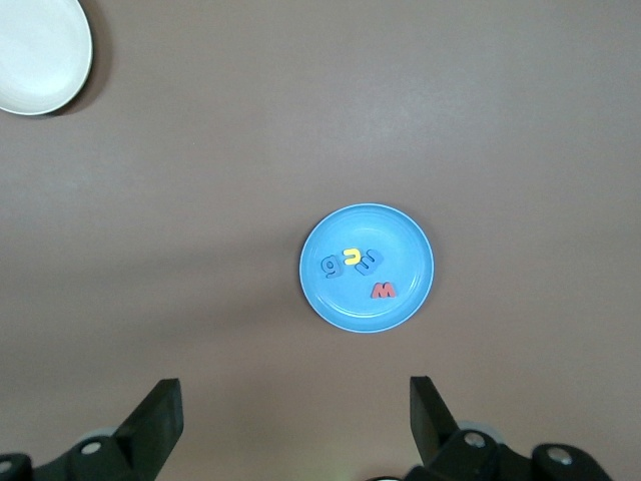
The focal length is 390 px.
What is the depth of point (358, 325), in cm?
59.1
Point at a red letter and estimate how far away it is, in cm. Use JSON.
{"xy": [382, 290], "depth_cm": 59.4}
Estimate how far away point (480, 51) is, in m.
0.537
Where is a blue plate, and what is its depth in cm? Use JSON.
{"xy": [366, 258], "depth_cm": 58.5}
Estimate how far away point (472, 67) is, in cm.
54.1
